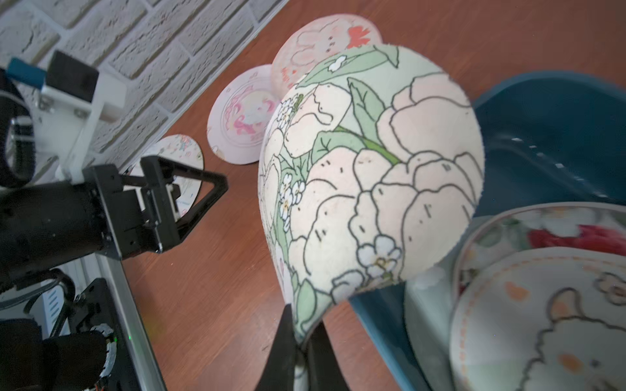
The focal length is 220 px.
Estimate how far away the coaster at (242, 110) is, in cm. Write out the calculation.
Real size ~ 16.1 cm
Edges: (225, 160), (259, 66)
Size in pixels = sqrt((259 - 225)**2 + (160 - 66)**2) = 100 px
Depth = focal length * real size / size in pixels = 220 * 16.1 / 100 = 35.4 cm
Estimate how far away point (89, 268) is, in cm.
34.6
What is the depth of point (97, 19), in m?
0.330
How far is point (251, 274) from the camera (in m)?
0.271
